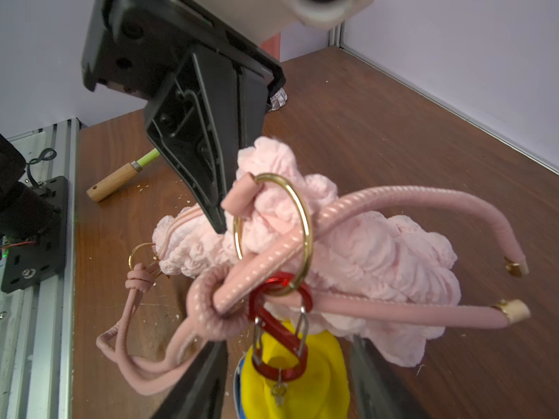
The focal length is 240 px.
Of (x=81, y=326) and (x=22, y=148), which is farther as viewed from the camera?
(x=22, y=148)

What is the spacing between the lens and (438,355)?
24.6 centimetres

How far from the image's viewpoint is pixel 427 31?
19.08 inches

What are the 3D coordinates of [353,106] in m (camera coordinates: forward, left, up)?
(0.556, -0.173, 0.226)

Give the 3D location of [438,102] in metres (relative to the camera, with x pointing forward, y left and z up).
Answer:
(0.520, -0.348, 0.219)

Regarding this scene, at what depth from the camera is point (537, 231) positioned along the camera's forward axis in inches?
13.14

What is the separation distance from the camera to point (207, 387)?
0.254 feet

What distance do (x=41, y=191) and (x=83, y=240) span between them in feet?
0.513

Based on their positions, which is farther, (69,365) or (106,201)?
(106,201)

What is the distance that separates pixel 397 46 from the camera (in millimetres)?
553

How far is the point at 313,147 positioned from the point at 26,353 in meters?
0.499

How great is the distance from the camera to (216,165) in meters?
0.124

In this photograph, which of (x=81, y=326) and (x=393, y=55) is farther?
(x=393, y=55)

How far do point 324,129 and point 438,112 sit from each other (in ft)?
0.821

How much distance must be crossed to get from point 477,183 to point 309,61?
1.796 feet

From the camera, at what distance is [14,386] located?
25.3 cm

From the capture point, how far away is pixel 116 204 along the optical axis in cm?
39.9

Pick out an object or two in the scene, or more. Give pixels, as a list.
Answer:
- gold ring (307,225)
- bag (389,254)
- decoration (295,377)
